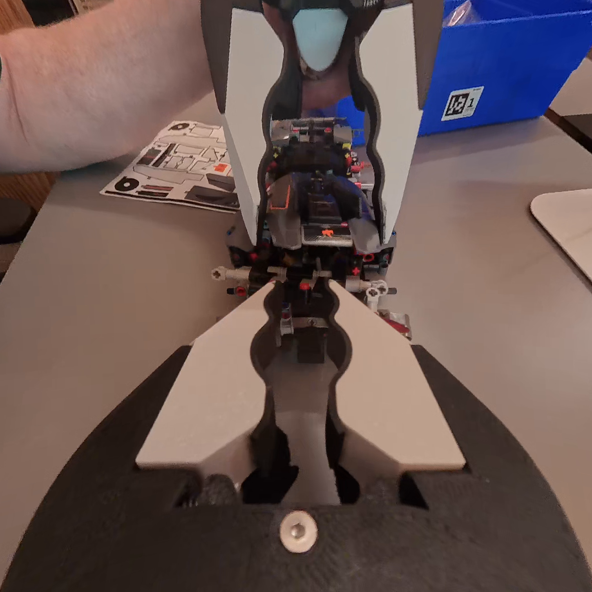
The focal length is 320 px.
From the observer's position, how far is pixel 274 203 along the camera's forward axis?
0.186 m

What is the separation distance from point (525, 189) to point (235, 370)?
0.361m

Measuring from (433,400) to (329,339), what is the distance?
0.136 feet

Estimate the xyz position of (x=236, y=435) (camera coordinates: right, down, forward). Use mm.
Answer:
(-13, 31, 66)

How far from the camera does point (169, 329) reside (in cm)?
22.6

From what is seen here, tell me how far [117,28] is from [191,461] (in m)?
0.315

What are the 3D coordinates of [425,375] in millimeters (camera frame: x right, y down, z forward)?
(35, 22, 82)

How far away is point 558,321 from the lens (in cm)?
22.1

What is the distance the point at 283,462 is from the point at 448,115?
400 millimetres

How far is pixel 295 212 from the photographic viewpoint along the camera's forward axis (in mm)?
172

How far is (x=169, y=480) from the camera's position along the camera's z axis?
58 mm

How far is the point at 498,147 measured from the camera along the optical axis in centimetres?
36.6

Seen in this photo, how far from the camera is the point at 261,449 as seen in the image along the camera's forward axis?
0.230 feet

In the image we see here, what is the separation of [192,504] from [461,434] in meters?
0.058

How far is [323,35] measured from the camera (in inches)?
6.57

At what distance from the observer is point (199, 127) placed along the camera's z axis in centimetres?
40.9

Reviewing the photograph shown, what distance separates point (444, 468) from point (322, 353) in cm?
12.4

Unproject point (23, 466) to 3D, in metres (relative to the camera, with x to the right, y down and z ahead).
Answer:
(-0.151, 0.096, 0.173)
